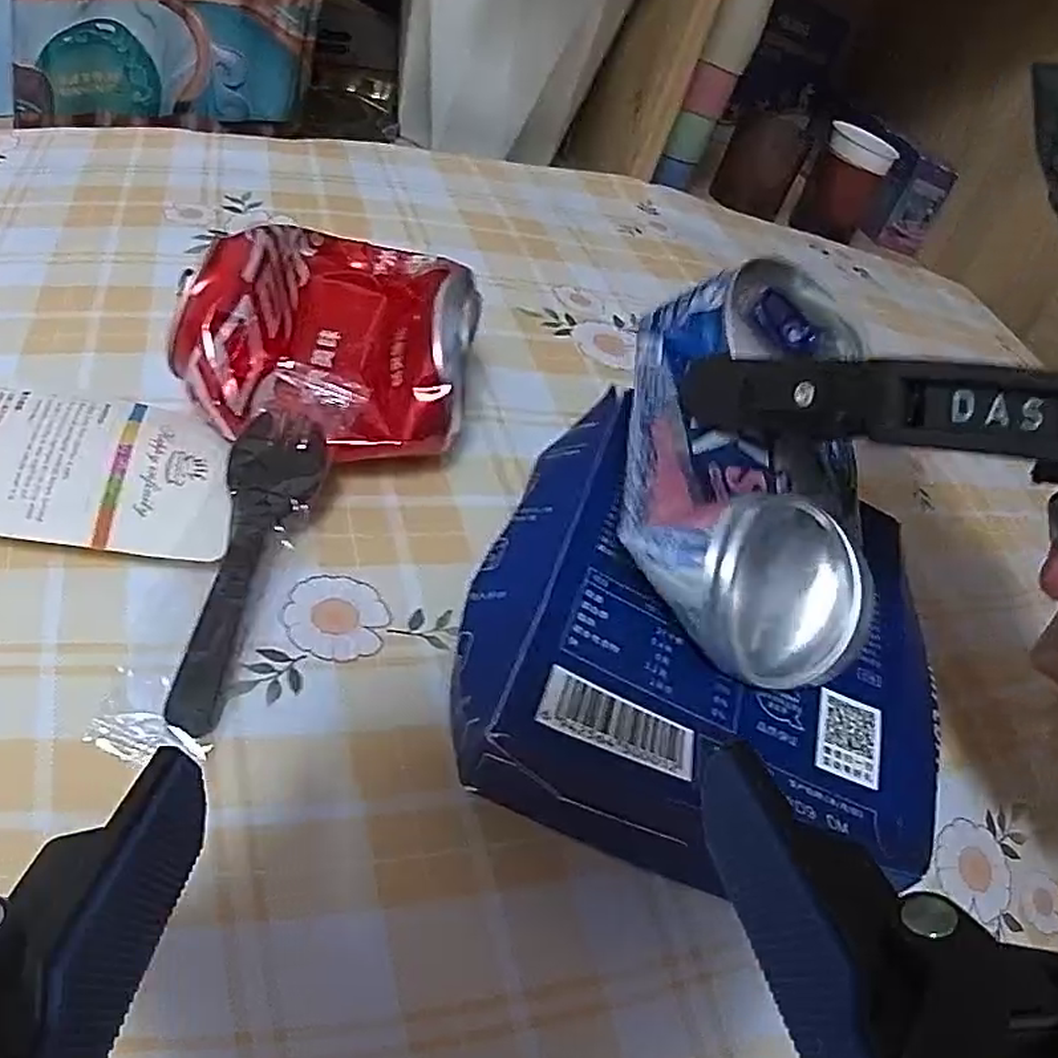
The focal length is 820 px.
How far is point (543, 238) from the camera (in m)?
0.441
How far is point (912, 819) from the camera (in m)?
0.183
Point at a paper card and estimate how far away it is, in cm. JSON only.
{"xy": [0, 459], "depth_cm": 22.3}
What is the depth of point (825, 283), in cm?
53.3
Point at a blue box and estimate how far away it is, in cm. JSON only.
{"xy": [590, 710], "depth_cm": 18.2}
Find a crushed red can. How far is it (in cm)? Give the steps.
Pixel: (355, 333)
Edges: (176, 313), (463, 373)
Span in pixels = √((463 - 176)² + (373 - 313)²) = 293 px
Physical span ≈ 9.5 cm
Depth = focal length · physical span / span in pixels = 820 · 9.5 / 293 = 26.6 cm
